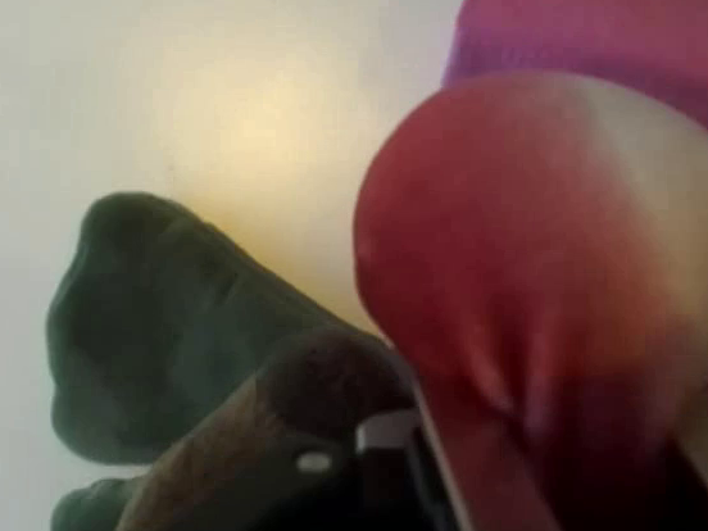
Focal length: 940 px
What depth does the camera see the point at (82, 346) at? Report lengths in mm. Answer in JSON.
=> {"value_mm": 228}
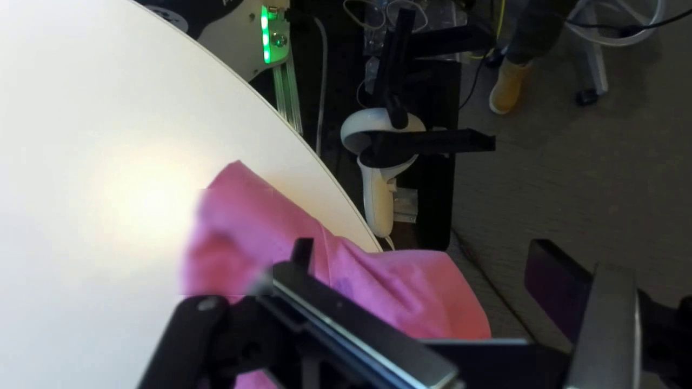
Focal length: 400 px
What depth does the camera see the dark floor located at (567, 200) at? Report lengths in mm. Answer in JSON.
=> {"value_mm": 1408}
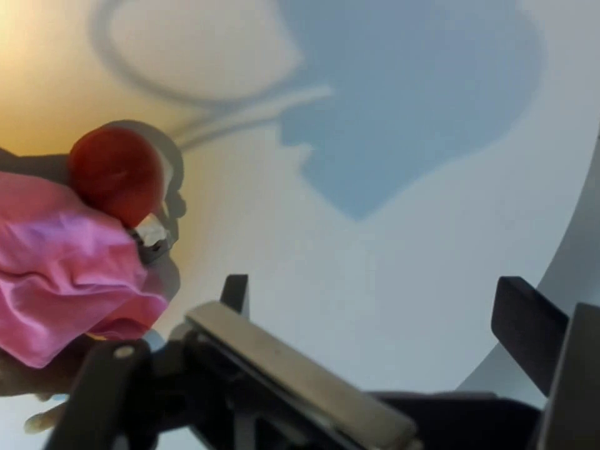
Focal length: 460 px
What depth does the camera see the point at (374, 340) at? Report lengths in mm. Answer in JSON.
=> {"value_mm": 587}
